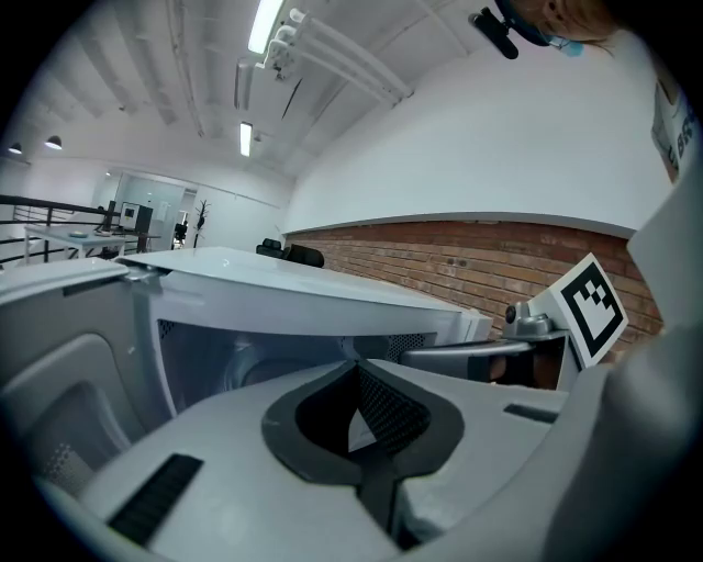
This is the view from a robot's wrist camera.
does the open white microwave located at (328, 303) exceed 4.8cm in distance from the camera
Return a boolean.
true
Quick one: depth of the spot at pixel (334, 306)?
It's 12.0cm away.
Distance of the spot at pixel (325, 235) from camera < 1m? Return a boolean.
false
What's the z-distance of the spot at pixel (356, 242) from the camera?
The camera is 157.3cm from the spot at pixel (356, 242).
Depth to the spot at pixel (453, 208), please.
I'd say 72.9cm.
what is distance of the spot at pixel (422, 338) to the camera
About 22.0cm from the camera.
